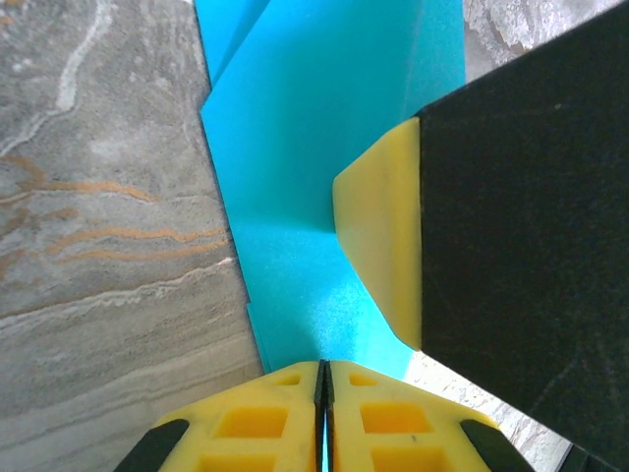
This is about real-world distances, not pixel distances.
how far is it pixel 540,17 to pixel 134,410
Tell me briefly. I get 20.0 cm.
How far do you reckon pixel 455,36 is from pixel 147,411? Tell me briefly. My estimate is 13.5 cm.
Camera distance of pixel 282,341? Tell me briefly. The depth is 9.3 cm.
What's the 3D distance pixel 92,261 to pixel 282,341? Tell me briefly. 4.6 cm or so.
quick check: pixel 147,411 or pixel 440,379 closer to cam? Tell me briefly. Pixel 147,411 is closest.
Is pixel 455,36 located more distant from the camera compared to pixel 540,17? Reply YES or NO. NO.
